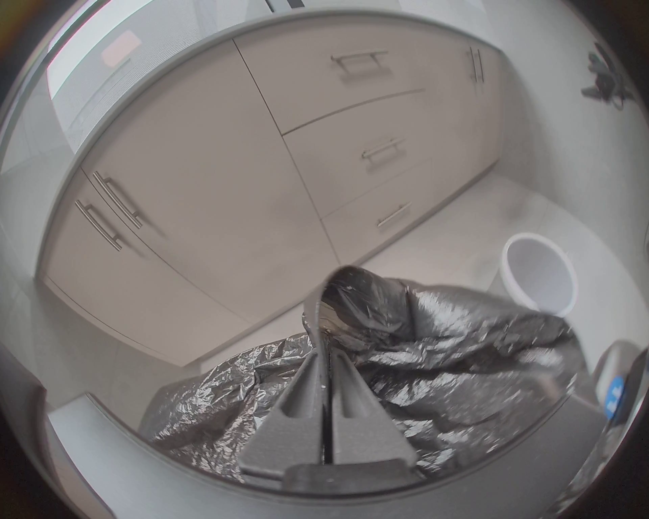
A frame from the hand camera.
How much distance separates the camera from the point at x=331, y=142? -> 34.7 cm
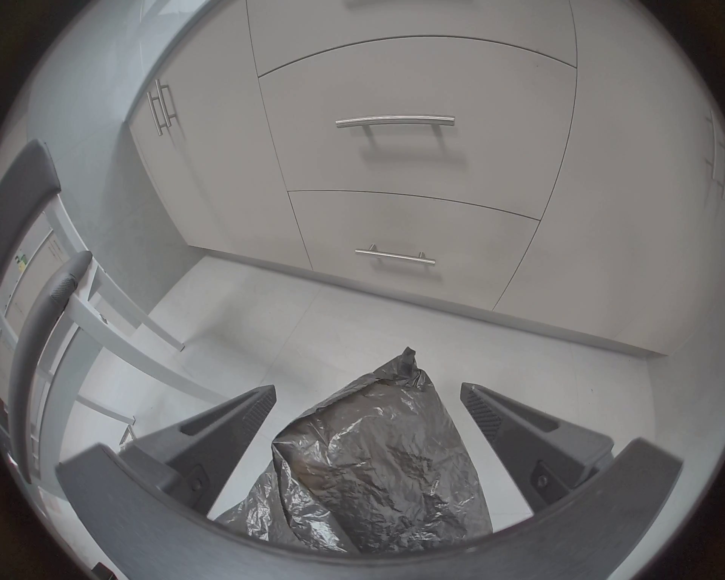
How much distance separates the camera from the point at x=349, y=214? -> 35.1 cm
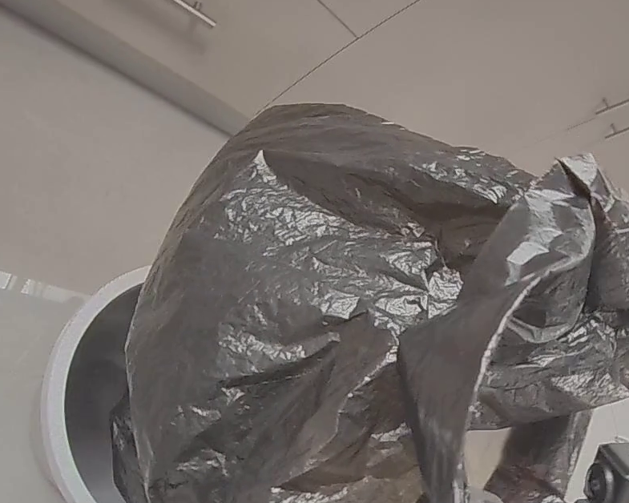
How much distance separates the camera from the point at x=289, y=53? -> 56.1 cm
